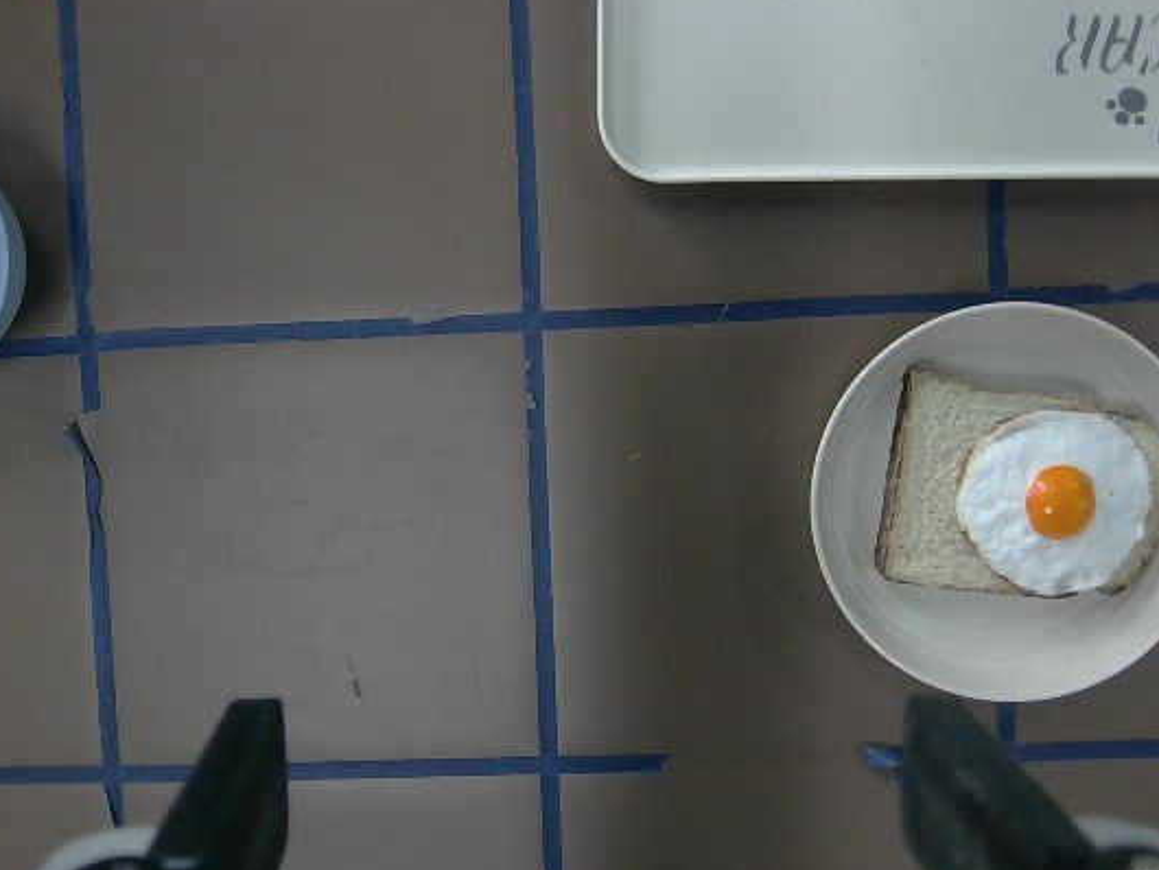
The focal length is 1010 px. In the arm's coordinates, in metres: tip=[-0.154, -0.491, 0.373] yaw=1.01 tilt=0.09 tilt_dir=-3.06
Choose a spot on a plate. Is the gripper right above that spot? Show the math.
Plate: at (978, 645)
Going straight down, the gripper lands at: (569, 443)
Error right in the picture ≈ 0.210 m
Error up in the picture ≈ -0.103 m
Picture right, in the arm's axes = (cos(yaw), sin(yaw)) = (cos(1.01), sin(1.01)) = (0.532, 0.847)
Picture up, in the arm's axes = (-sin(yaw), cos(yaw)) = (-0.847, 0.532)
Move = error right * picture right + error up * picture up = 0.210 * (0.532, 0.847) + (-0.103) * (-0.847, 0.532) = (0.199, 0.123) m
New position = tip + move = (-0.154, -0.491) + (0.199, 0.123) = (0.045, -0.368) m
Length of the move = sqrt(0.199^2 + 0.123^2) = 0.234 m
Lined up (within 0.02 m)? 0.234 >= 0.02, so no
